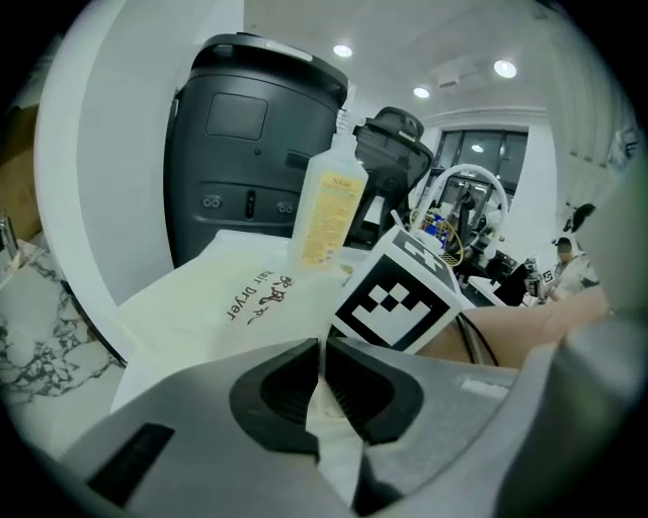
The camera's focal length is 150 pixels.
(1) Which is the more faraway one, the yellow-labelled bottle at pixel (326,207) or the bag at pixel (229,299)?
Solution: My answer is the yellow-labelled bottle.
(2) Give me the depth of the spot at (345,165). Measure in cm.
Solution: That's 21.6 cm.
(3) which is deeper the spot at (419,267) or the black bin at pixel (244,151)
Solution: The farther one is the black bin at pixel (244,151).
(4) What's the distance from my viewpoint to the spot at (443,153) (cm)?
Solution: Close to 423.0 cm.
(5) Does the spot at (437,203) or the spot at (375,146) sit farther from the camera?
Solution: My answer is the spot at (437,203).
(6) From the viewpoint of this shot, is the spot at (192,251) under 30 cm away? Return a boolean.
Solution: False
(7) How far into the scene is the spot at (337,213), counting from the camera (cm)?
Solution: Its depth is about 25.6 cm.
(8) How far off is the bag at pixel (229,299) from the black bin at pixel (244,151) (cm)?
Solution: roughly 40.1 cm
